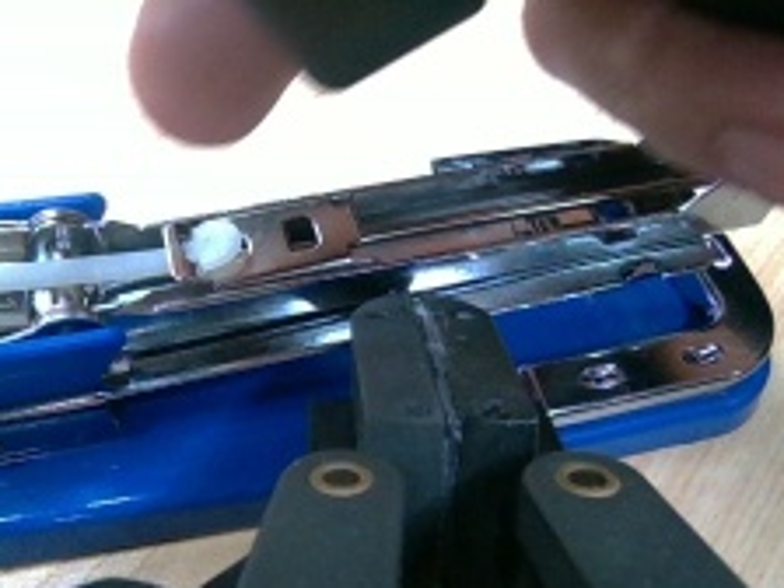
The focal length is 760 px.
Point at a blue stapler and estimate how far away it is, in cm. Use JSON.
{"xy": [110, 358], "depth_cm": 9.4}
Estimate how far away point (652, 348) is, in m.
0.12
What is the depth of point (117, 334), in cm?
9.2
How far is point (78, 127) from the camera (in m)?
0.16
